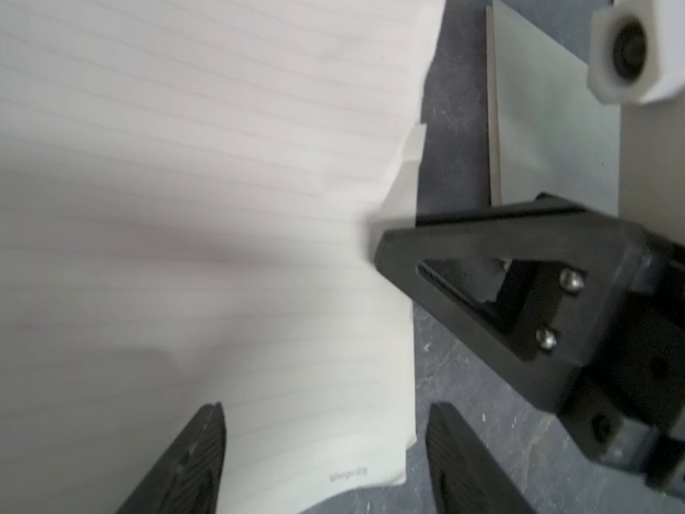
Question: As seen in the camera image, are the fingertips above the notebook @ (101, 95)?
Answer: No.

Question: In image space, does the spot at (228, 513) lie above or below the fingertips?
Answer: Below.

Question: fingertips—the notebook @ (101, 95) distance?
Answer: 105mm.

